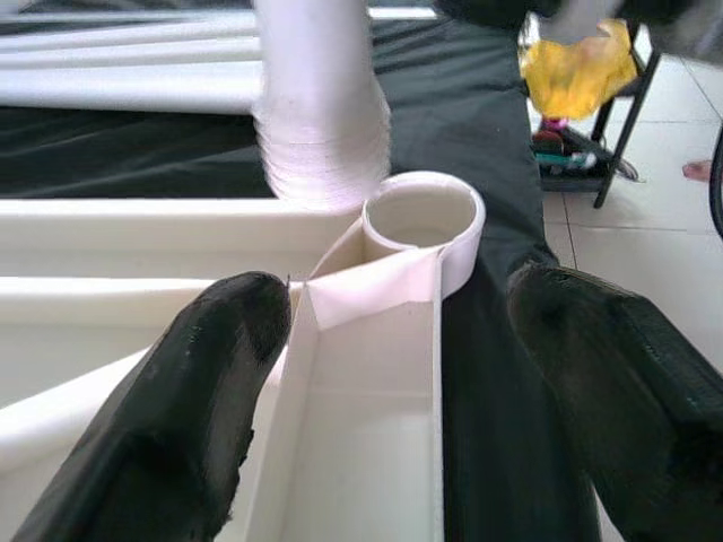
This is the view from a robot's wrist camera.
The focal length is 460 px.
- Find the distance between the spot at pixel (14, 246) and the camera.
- approx. 31.2 cm
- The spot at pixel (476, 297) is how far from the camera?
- approx. 25.9 cm
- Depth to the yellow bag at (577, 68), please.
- approx. 101.5 cm
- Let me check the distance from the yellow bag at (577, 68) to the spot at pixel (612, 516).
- approx. 114.8 cm
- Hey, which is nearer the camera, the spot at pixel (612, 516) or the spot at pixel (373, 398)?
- the spot at pixel (612, 516)
